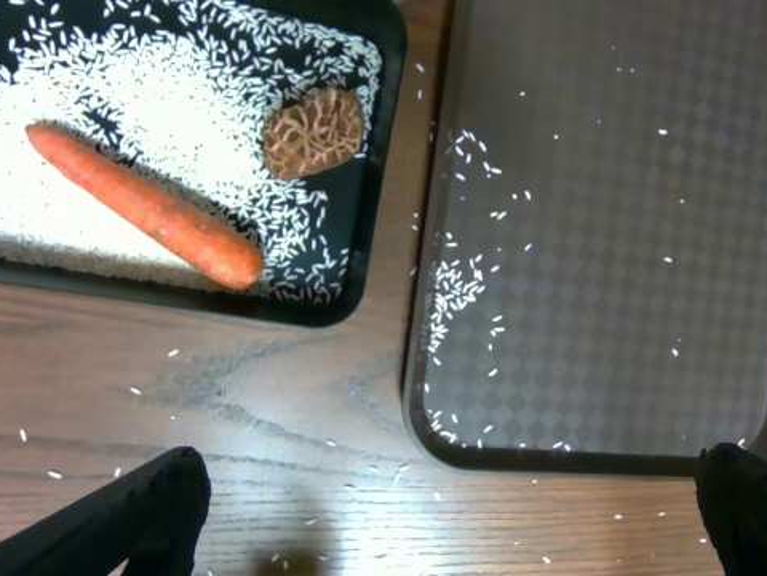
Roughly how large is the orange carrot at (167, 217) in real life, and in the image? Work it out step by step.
Real size ~ 14.1 cm
Edge pixels: (31, 127), (257, 277)
Size in pixels = sqrt((257 - 31)**2 + (277 - 127)**2) = 271 px
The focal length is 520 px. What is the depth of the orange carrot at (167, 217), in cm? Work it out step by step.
Depth = focal length * real size / size in pixels = 520 * 14.1 / 271 = 27.1 cm
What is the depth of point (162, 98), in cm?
29.0
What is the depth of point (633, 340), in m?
0.367
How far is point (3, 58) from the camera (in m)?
0.271
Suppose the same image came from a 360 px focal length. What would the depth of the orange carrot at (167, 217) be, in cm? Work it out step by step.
Depth = focal length * real size / size in pixels = 360 * 14.1 / 271 = 18.7 cm
